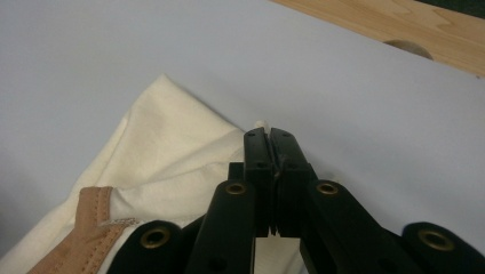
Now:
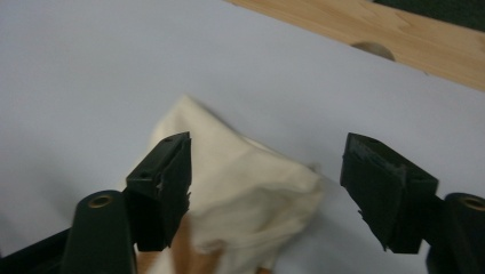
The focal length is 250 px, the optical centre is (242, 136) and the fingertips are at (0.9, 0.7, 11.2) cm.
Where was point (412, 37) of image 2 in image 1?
[454, 37]
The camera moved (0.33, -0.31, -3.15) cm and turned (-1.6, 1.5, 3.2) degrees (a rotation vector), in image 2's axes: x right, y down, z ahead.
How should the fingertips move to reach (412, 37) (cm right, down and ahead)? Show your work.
Match in image 1: (454, 37)
Lens distortion: small
With the camera's turn undone = (454, 37) rotated by (1.6, -1.5, -3.2) degrees = (440, 20)
Disparity in x = 440 - 412 = 28 px
Pixels from centre = 440 - 242 = 198 px
Depth = (focal length * move right - pixels from centre * move ahead) / disparity = (250 * 0.33 - 198 * (-3.15)) / 28 = (82.5 - (-623.7)) / 28 = 706.2 / 28 = 25.2 cm
Right of the camera ≈ 17.4 cm
Down from the camera ≈ -10.2 cm
From the fingertips = (right, down, depth) - fingertips = (17.4, -10.2, 25.2) - (0.9, 0.7, 11.2) = (16.5, -10.9, 14.0) cm
Between the fingers? no
